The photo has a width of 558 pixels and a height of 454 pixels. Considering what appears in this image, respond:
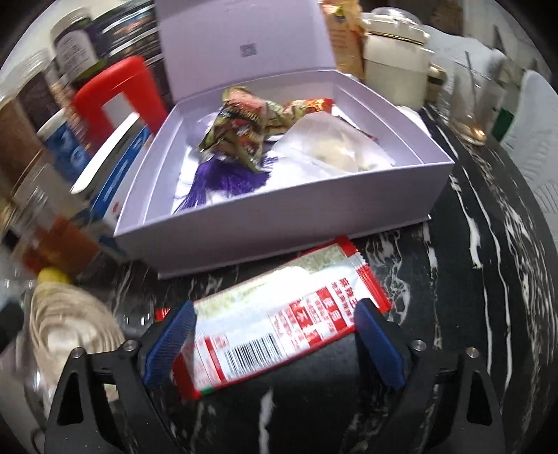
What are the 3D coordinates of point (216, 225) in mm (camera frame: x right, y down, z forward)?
(-31, -7, 112)

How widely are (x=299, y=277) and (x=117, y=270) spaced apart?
168 mm

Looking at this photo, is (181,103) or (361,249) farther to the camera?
(181,103)

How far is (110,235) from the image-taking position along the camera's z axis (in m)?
0.131

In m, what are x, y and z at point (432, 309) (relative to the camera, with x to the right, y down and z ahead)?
(0.103, 0.046, 0.106)

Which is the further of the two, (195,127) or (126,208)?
(195,127)

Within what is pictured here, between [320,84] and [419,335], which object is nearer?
[419,335]

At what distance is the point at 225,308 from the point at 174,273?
0.053 metres

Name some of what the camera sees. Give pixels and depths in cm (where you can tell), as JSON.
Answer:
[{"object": "clear bag", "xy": [335, 147]}, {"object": "cream pot", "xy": [394, 59]}, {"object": "open lilac box", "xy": [279, 220], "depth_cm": 11.7}, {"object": "purple tassel", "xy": [223, 182], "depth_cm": 18.5}, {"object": "glass", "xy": [478, 112]}]

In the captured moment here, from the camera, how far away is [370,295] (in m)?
0.117

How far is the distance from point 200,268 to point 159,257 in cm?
3.1

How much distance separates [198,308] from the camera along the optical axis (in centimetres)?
13.0

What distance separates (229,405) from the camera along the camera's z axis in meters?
0.097

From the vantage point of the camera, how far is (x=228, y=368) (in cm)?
10.4

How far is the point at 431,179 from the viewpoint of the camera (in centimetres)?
10.4

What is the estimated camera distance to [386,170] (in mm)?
97

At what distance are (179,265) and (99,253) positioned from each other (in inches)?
4.40

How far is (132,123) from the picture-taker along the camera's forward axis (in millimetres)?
145
